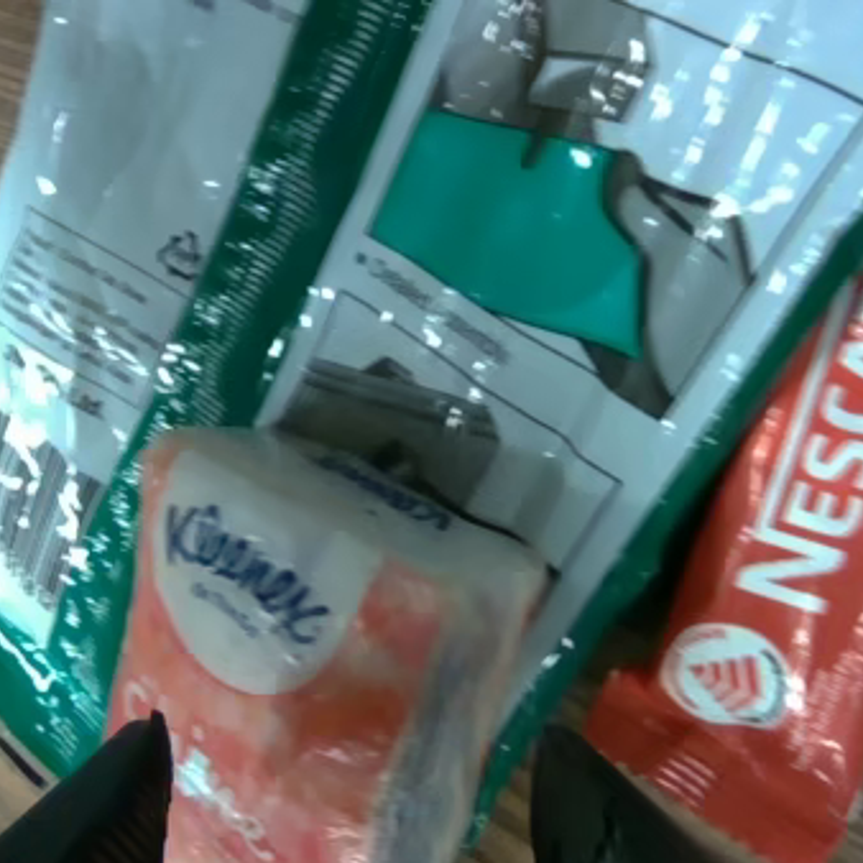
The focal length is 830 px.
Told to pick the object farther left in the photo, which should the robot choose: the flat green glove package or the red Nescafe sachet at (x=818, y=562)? The flat green glove package.
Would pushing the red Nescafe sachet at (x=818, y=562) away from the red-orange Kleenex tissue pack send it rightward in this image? Yes.
